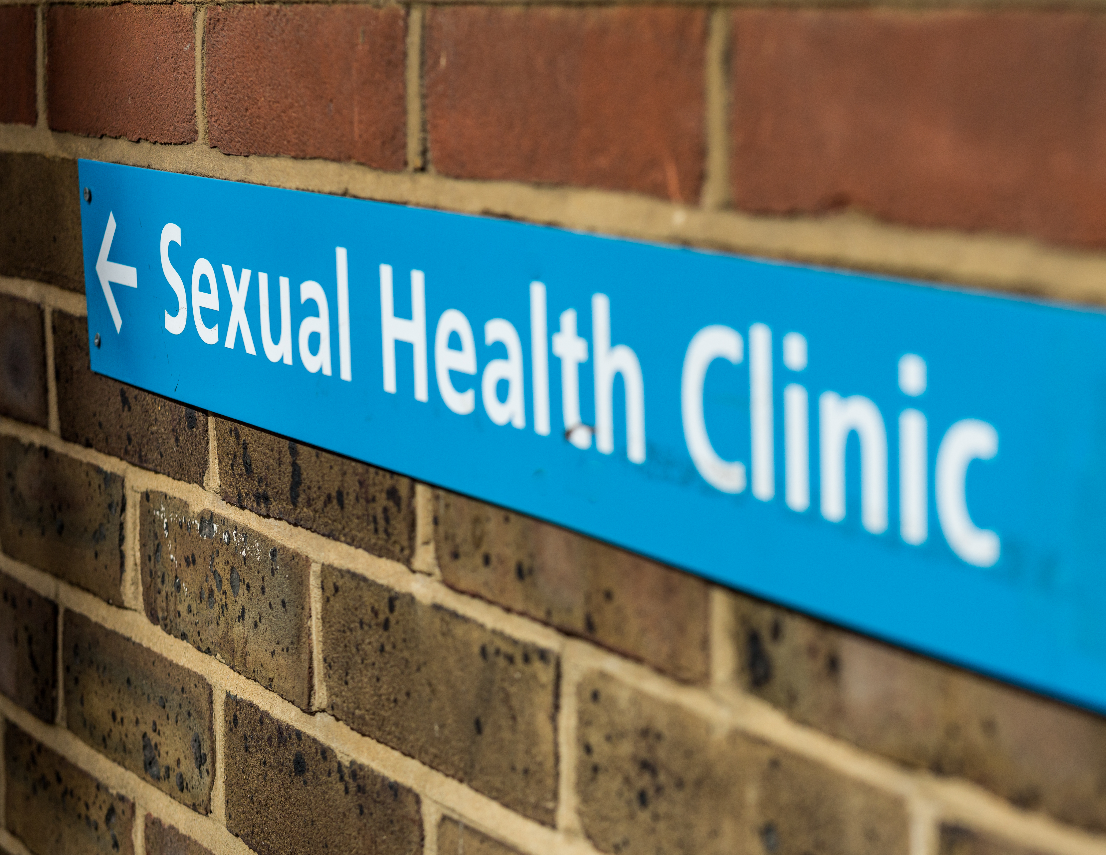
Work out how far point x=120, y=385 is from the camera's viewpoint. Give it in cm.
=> I'd estimate 98.9 cm.
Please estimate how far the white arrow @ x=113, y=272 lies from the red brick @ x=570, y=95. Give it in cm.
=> Best guess: 33.4 cm.
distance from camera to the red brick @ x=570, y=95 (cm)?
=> Somewhere near 70.9 cm.
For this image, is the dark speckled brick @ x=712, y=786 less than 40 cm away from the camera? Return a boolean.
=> false
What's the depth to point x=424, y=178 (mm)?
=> The camera is 777 mm from point x=424, y=178.
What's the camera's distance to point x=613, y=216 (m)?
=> Estimated at 0.702 m.
